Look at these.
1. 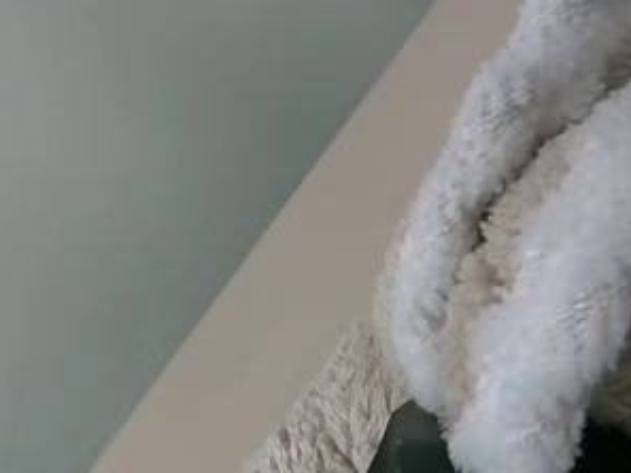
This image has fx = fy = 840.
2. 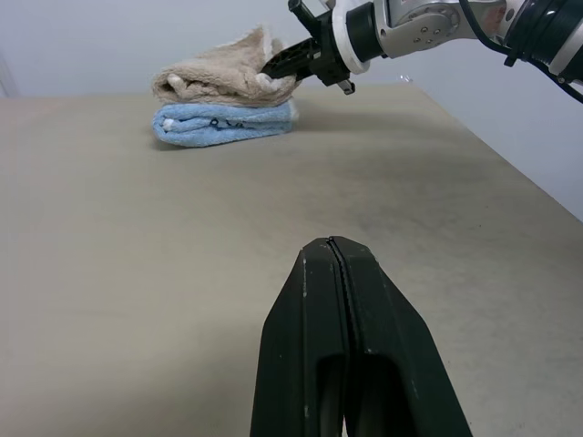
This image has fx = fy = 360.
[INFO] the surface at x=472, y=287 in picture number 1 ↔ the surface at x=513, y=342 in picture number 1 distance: 10 millimeters
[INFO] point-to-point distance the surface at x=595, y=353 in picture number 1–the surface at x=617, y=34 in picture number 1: 30 millimeters
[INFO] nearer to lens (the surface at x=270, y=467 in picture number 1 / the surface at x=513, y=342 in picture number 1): The surface at x=513, y=342 in picture number 1
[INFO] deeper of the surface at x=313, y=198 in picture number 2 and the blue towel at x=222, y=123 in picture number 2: The blue towel at x=222, y=123 in picture number 2
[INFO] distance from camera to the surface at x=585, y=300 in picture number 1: 60 millimeters
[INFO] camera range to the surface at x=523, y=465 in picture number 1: 60 millimeters
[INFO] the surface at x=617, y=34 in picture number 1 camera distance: 73 millimeters
